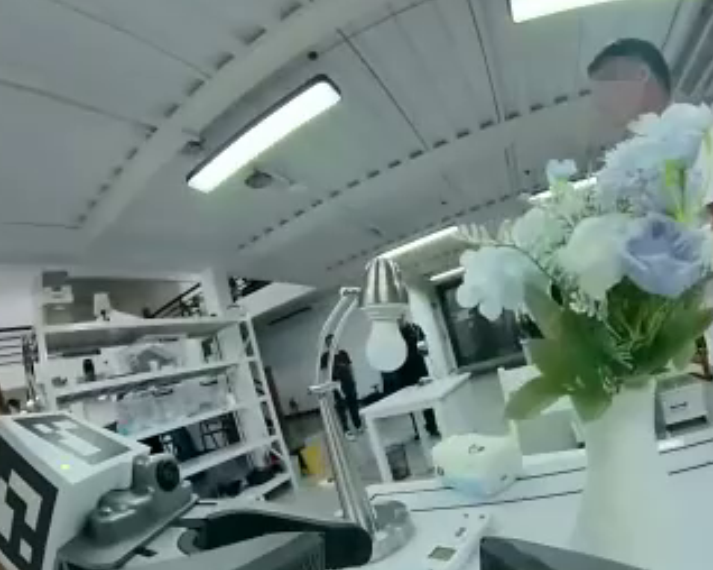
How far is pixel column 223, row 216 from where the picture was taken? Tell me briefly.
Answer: 3.54 meters from the camera.
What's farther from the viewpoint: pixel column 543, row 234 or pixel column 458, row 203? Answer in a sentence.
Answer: I think pixel column 458, row 203.
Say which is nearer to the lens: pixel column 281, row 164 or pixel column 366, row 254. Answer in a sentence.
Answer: Pixel column 281, row 164 is the nearer one.
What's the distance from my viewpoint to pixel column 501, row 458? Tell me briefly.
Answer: Around 0.45 meters.
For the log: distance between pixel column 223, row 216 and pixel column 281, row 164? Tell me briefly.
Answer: Best guess: 0.94 meters.
